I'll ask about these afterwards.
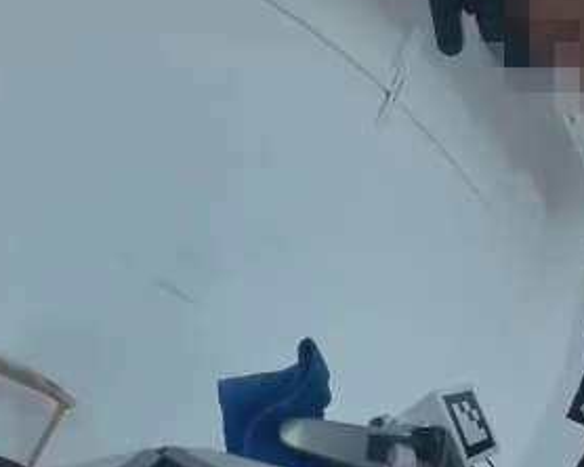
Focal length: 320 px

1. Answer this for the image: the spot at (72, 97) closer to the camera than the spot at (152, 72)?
yes
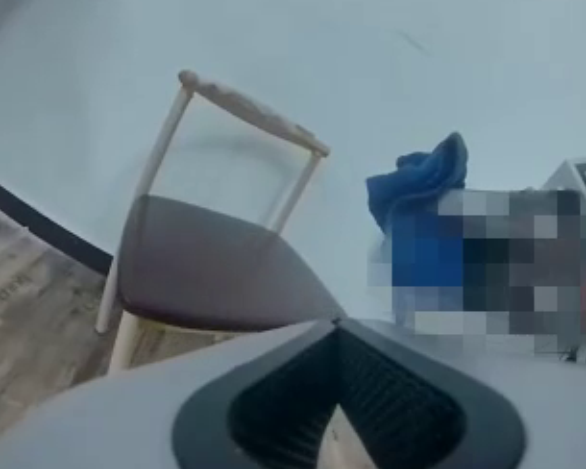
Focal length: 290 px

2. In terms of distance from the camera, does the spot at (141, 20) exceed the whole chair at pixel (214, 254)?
yes
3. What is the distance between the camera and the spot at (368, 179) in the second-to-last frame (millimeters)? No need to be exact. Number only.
1245
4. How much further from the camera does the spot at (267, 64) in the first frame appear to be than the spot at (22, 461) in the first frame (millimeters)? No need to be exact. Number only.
587
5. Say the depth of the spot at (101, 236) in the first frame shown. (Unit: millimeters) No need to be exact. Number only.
772
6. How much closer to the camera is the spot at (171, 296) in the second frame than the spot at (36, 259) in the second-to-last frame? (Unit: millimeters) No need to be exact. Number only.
304
